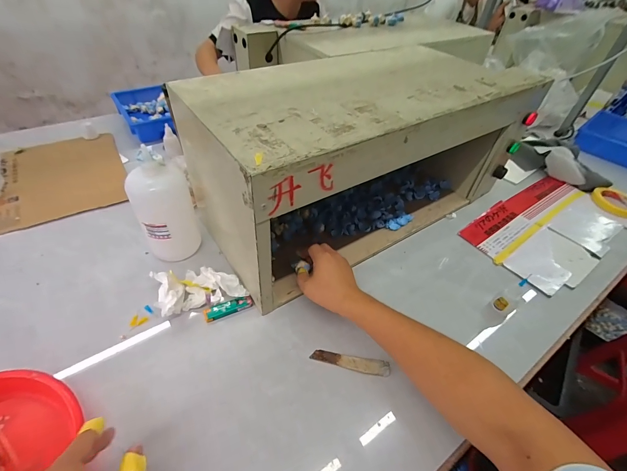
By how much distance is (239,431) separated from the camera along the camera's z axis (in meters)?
0.406

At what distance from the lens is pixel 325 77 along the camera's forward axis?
530mm

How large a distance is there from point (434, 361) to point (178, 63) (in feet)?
7.006

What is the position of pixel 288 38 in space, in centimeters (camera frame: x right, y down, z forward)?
(-5.8, -45.1, 71.3)

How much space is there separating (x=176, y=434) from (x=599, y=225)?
97.2 centimetres

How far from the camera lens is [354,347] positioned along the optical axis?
0.493 meters

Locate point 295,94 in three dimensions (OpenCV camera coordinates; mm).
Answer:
(-28, -215, 476)

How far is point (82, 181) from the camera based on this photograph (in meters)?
0.712

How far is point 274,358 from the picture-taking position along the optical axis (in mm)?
470

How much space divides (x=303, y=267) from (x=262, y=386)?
19.8 centimetres

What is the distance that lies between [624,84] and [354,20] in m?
0.945

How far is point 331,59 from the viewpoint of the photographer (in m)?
0.605

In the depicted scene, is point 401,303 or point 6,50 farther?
point 6,50

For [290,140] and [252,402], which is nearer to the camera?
[290,140]

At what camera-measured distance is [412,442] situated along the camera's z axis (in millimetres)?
413

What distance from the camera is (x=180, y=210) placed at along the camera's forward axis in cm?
53.0

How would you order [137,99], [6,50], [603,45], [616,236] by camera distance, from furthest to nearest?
[6,50]
[603,45]
[137,99]
[616,236]

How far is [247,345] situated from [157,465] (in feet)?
0.575

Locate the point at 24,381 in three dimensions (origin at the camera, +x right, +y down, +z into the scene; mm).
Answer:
(-369, 186, 398)

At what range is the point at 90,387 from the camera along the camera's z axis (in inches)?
16.46

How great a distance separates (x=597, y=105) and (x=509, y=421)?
1.297 meters

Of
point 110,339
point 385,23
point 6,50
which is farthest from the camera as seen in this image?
point 6,50

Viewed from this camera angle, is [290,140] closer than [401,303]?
Yes
